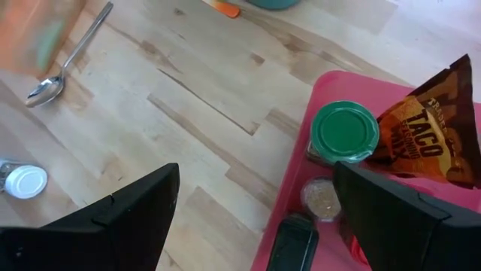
Vector, fingertips to the green-lidded jar, camera axes x right, y down, z forward, cm. (6.2, -2.0, 5.7)
Report the 3D vector pointing from the gripper's fingertips to the taco seasoning pouch. Axes: x right, y down, z forward. Units: cm. (12.8, -1.7, 6.5)
